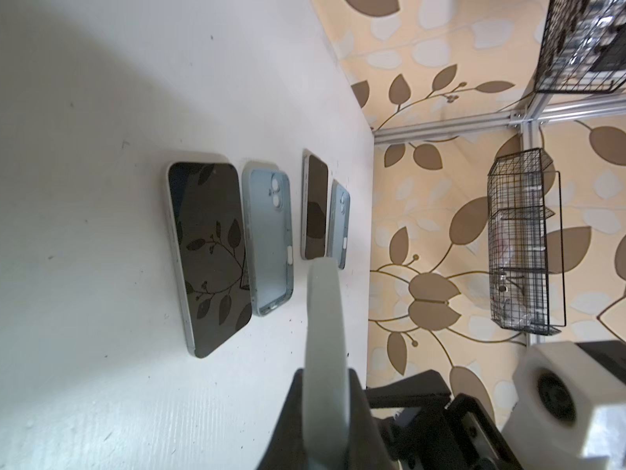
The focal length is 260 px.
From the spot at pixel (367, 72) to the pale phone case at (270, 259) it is 50.0 cm.
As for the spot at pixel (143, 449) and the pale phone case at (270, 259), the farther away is the pale phone case at (270, 259).
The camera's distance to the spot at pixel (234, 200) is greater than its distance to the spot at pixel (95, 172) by 8.7 cm.
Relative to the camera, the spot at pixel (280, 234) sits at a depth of 32.4 cm.
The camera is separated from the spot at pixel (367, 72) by 59.1 cm.
